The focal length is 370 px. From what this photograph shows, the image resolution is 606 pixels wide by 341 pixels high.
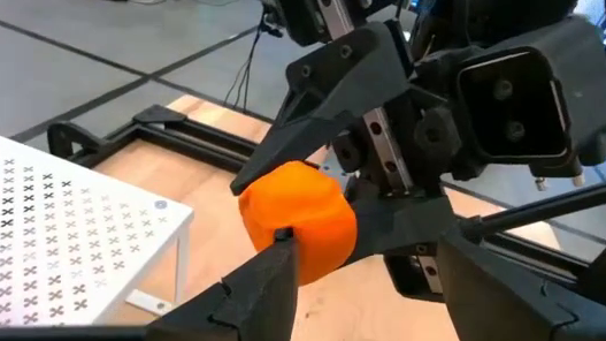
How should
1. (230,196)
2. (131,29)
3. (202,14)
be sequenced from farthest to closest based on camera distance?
(202,14)
(131,29)
(230,196)

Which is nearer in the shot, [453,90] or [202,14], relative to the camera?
[453,90]

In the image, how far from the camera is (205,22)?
3.801 metres

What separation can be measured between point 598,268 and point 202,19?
157.42 inches

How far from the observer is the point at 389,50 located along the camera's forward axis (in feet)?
0.455

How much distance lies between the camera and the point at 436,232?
15.5cm

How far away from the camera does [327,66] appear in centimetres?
15.8

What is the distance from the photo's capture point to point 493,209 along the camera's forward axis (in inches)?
25.44

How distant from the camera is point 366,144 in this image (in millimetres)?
186

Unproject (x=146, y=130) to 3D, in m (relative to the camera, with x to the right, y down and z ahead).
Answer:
(-0.236, -0.060, 0.584)

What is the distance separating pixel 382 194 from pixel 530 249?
0.496 m

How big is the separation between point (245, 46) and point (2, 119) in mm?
2047

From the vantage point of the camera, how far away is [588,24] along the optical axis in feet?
0.429

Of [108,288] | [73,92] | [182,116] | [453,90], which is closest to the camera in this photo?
[453,90]

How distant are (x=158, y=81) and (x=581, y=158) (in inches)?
107.75

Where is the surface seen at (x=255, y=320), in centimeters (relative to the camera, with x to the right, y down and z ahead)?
(-0.8, 2.7, 6.7)

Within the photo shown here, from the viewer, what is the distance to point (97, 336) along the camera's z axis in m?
0.037

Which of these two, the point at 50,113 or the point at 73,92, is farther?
the point at 73,92

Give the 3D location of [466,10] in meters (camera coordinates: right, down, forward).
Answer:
(0.086, -0.084, 0.191)

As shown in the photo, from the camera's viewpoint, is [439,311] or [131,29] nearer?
[439,311]

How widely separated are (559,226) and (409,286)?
2.489 m

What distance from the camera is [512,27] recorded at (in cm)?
18.0

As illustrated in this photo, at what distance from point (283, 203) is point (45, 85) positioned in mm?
2623
